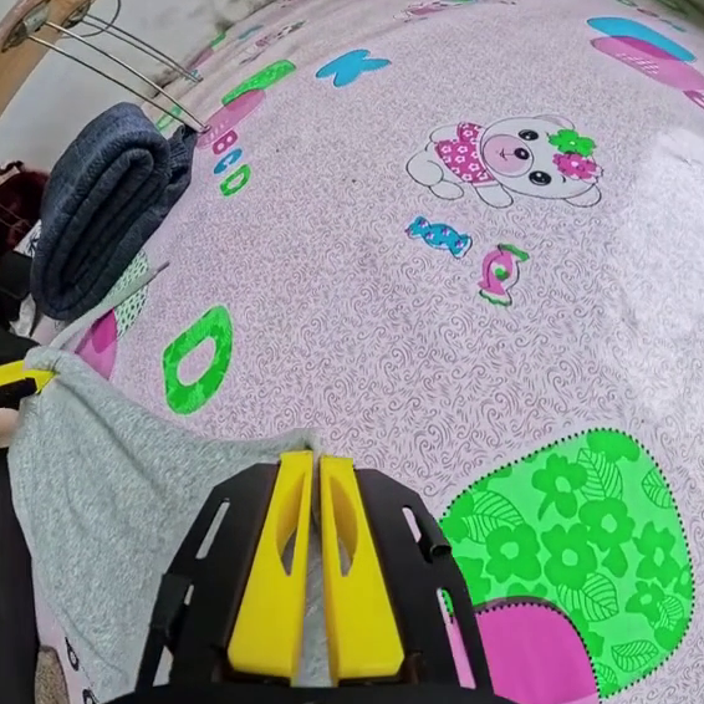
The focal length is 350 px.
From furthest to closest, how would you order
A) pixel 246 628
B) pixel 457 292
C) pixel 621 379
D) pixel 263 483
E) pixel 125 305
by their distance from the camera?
pixel 125 305 → pixel 457 292 → pixel 621 379 → pixel 263 483 → pixel 246 628

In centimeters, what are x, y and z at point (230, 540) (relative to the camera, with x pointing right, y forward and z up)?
(-2.9, 7.1, -4.4)

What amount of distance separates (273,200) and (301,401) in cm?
16.5

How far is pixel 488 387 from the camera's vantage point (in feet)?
0.477

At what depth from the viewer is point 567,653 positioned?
0.087 meters

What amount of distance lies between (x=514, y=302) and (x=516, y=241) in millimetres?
36

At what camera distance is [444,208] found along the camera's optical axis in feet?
0.631

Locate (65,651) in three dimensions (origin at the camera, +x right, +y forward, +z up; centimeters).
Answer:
(-27.4, 17.2, -26.5)

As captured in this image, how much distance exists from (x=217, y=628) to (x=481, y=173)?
238 millimetres

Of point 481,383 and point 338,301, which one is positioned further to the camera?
point 338,301

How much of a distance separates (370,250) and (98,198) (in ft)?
0.830

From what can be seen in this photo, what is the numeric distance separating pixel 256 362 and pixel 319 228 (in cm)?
9.5

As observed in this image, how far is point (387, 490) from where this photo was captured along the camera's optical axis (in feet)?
0.313

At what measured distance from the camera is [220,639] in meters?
0.046

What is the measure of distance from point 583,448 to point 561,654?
3.24 inches

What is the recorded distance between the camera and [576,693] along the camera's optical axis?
0.252ft

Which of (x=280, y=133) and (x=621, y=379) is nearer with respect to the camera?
(x=621, y=379)

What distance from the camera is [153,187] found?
294mm

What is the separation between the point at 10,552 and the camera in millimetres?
207

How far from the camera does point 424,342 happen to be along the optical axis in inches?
6.45

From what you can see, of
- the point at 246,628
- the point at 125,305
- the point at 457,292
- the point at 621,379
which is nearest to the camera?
the point at 246,628

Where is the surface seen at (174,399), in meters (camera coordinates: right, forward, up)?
(-0.117, 0.213, -0.028)
